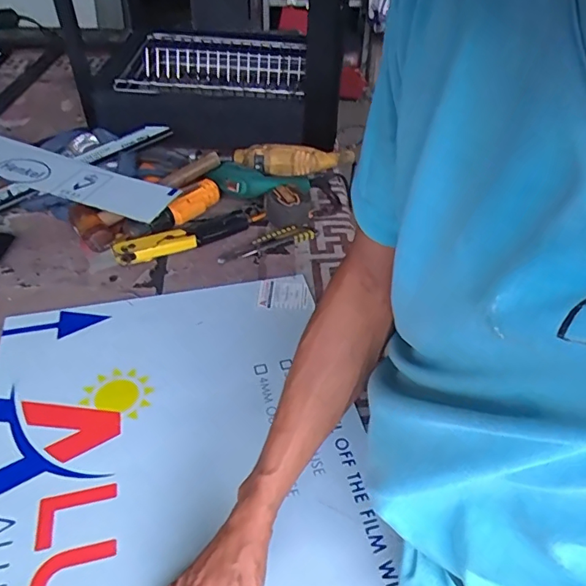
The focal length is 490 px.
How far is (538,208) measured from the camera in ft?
0.61

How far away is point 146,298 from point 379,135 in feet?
1.67

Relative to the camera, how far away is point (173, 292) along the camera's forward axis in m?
0.76

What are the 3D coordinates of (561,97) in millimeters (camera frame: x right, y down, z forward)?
(95, -69, 172)

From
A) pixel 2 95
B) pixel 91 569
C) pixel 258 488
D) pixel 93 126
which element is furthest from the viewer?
pixel 2 95

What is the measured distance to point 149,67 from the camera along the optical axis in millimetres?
1133

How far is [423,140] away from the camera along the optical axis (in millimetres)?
247

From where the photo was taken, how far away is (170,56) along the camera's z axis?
116.6 centimetres

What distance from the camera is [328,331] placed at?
0.42 m

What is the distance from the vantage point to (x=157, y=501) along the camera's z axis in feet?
1.74

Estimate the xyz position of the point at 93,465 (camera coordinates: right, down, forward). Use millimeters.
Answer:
(-228, 197, 556)

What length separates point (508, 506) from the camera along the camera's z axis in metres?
0.29

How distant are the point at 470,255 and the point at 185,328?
0.54 m

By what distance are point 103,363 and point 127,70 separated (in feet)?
2.35

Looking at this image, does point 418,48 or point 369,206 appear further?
point 369,206

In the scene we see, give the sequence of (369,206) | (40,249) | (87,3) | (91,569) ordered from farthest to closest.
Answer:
1. (87,3)
2. (40,249)
3. (91,569)
4. (369,206)

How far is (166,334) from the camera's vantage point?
699 millimetres

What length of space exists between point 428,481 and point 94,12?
257.9 cm

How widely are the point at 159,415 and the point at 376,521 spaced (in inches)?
11.30

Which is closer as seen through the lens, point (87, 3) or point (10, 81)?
point (10, 81)

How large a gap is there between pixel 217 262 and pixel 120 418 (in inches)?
12.06

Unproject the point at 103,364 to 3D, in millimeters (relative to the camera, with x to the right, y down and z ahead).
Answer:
(-254, 96, 654)
